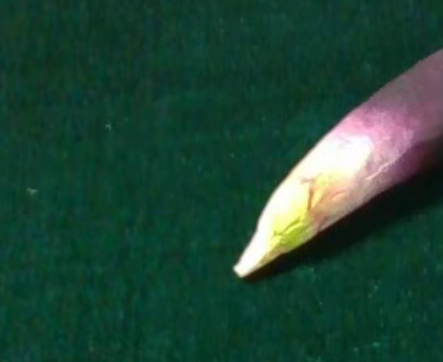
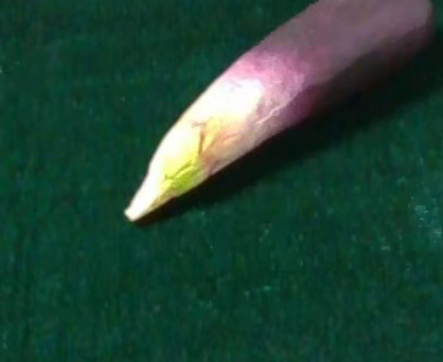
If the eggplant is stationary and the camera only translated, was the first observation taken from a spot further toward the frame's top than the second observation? yes
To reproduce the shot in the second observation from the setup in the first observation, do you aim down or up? down
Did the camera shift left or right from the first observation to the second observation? right
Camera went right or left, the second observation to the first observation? left
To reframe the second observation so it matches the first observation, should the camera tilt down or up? up
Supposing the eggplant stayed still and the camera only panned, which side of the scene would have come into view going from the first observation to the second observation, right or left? right
